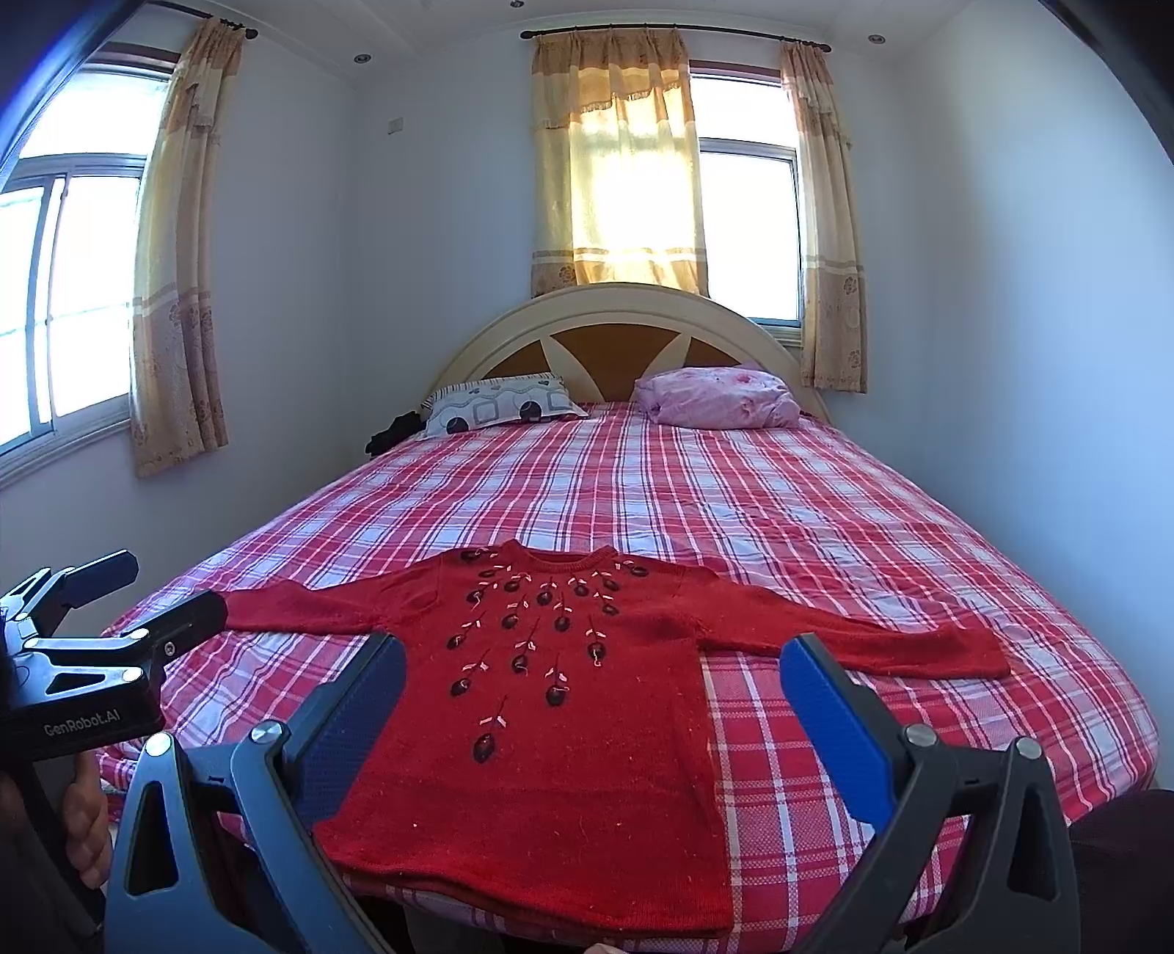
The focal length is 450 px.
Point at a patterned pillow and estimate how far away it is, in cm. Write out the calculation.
Pixel: (470, 405)
Edge pixels: (429, 411), (568, 394)
Span in pixels = sqrt((568 - 429)**2 + (411 - 394)**2) = 140 px
Actual span ~ 52.3 cm
Depth = focal length * actual span / span in pixels = 450 * 52.3 / 140 = 168.1 cm
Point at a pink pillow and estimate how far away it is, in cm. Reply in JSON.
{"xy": [715, 398], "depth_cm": 149.3}
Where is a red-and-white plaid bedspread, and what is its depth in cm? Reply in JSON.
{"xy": [797, 511], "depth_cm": 80.4}
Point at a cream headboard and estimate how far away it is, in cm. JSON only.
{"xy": [601, 336], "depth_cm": 189.9}
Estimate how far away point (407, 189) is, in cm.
175.7
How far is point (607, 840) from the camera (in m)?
0.252
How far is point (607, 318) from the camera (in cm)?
186.3
